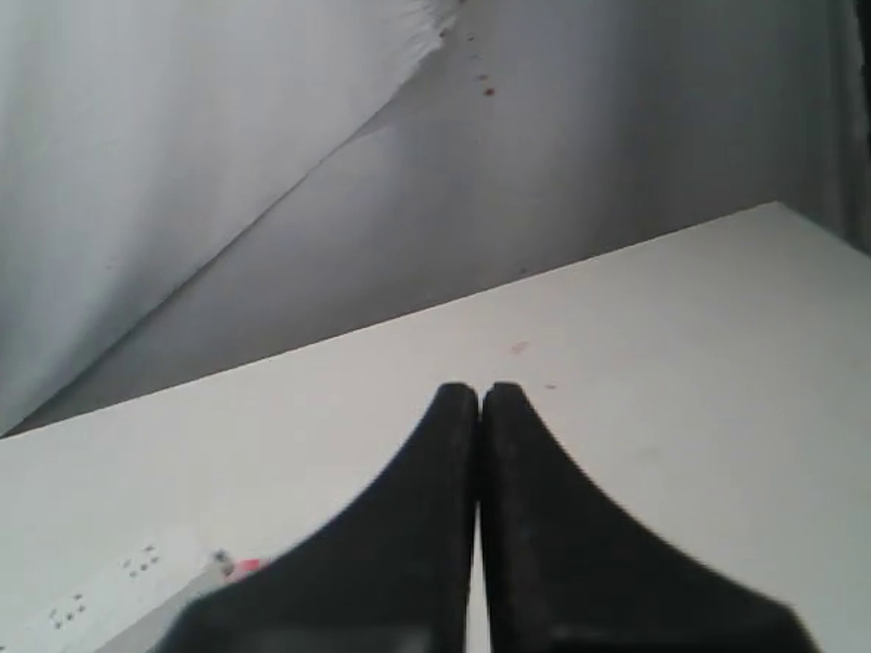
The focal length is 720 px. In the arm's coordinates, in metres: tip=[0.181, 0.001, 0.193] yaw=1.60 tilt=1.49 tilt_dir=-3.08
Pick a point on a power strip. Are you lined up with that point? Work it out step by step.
Power strip: at (103, 593)
Where the gripper would land, going straight down: below the picture
Gap right in the picture ≈ -0.276 m
Gap up in the picture ≈ 0.208 m
Picture right, in the arm's axes = (cos(yaw), sin(yaw)) = (cos(1.60), sin(1.60)) = (-0.029, 1.000)
Picture up, in the arm's axes = (-sin(yaw), cos(yaw)) = (-1.000, -0.029)
Move = gap right · picture right + gap up · picture up = -0.276 · (-0.029, 1.000) + 0.208 · (-1.000, -0.029) = (-0.200, -0.282) m
New position = tip + move = (0.181, 0.001) + (-0.200, -0.282) = (-0.019, -0.281) m
Distance to move = √((-0.200)² + (-0.282)²) = 0.346 m
Lined up (within 0.02 m)? 0.346 ≥ 0.02, so no
